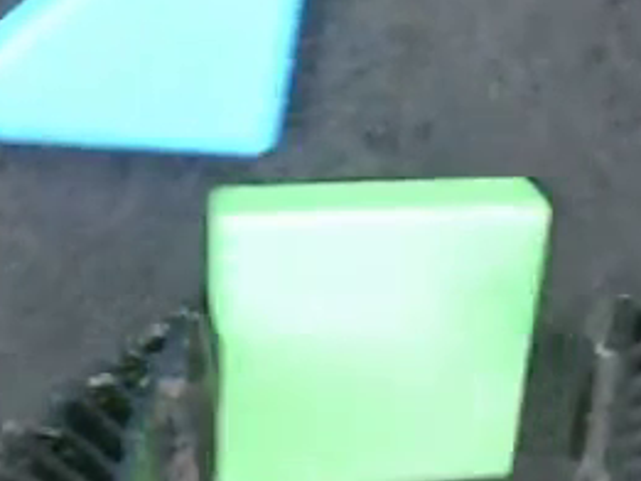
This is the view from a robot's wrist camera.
Along the viewing axis, pixel (539, 177) lies beyond pixel (158, 55) by 0.024 m.
Pixel (158, 327) and pixel (146, 28) sit about 0.035 m from each other.
The distance from the camera to the green square seen at (372, 334) is 0.121 m.
The straight-line distance between the green square seen at (372, 334) and pixel (563, 52) is 0.037 m.
Between pixel (146, 28) and pixel (158, 327), the greater distance from the camera belongs to pixel (158, 327).
